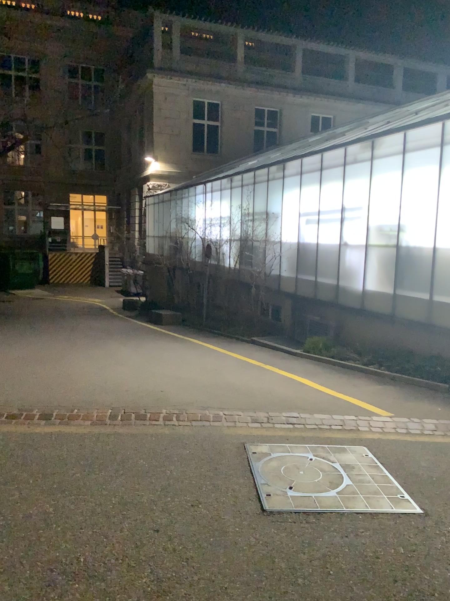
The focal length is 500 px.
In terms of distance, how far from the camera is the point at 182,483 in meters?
3.55

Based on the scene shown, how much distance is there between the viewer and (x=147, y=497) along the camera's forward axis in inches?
131

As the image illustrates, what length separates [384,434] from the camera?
4.59 metres

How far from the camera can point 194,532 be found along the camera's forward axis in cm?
295

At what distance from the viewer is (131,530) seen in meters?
2.94

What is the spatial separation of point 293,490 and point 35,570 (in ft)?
5.69

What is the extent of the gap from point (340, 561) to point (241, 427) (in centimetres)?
199

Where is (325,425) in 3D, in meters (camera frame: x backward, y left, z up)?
(-4.74, -0.97, -1.25)

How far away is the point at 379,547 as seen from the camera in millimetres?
2906

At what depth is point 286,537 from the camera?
294 cm

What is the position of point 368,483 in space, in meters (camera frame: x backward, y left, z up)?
(-3.65, -1.06, -1.39)

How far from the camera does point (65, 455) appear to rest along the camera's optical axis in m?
3.91

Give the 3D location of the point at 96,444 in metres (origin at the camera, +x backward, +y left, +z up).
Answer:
(-4.17, 1.07, -1.25)

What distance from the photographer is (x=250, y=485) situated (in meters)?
3.56
